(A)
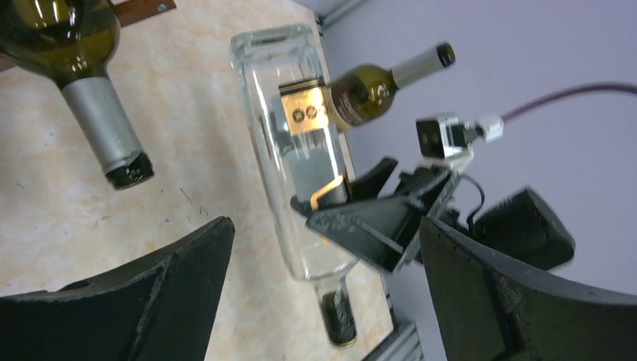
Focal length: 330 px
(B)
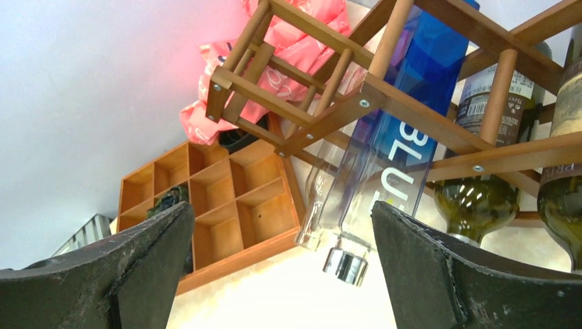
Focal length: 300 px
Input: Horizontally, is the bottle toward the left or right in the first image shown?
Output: Left
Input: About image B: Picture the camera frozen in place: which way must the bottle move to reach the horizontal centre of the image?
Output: Left
